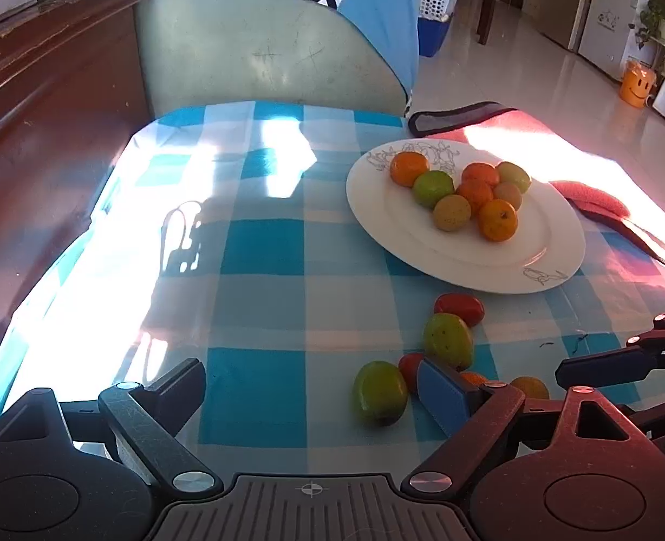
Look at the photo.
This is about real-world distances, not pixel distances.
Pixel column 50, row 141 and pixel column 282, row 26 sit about 27 cm from each other.
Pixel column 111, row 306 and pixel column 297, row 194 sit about 17 cm from each other.
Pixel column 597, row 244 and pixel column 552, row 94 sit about 169 cm from each other.
